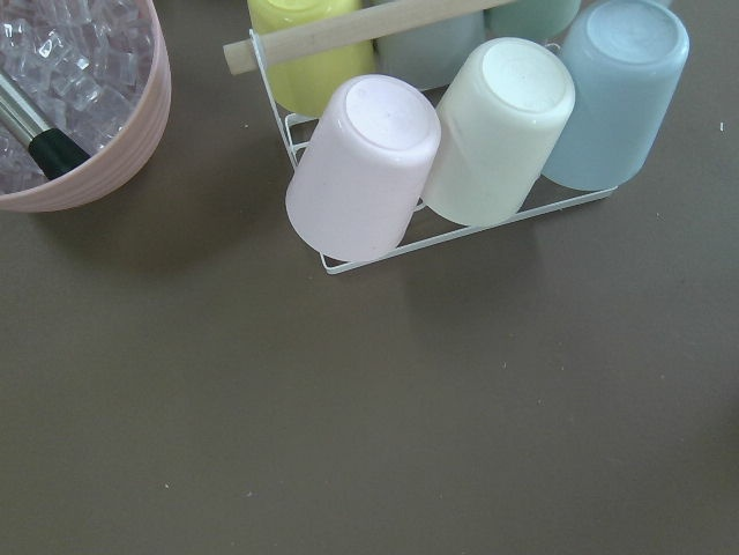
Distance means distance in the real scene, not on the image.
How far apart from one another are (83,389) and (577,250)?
37.3 centimetres

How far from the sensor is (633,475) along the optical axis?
36.0 cm

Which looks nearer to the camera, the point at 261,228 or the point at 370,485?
the point at 370,485

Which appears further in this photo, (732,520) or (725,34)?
(725,34)

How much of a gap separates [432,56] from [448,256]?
140 millimetres

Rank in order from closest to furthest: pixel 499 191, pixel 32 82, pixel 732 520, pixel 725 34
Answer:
pixel 499 191 → pixel 732 520 → pixel 32 82 → pixel 725 34

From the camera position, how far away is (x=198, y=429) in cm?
37.5

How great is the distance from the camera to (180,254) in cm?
40.6

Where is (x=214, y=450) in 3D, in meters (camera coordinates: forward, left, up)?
(0.372, 0.108, -0.117)

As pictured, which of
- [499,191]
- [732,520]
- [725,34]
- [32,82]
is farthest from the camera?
[725,34]

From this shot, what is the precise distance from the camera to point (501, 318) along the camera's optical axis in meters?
0.39

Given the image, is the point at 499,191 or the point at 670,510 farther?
the point at 670,510

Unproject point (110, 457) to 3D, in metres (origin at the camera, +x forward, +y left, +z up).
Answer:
(0.372, 0.180, -0.123)

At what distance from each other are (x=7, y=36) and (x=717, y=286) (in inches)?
21.43

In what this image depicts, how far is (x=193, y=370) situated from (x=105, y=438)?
7.5 cm

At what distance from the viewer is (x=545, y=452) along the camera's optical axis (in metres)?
0.37

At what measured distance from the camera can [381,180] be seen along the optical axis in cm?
25.7

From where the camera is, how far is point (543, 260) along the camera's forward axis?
1.304ft

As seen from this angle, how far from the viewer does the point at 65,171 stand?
1.116 ft

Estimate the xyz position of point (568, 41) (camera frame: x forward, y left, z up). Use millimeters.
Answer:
(271, -100, 121)

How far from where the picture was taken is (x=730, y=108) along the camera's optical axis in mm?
423

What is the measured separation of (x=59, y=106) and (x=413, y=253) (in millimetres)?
271

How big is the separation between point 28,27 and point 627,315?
0.48m
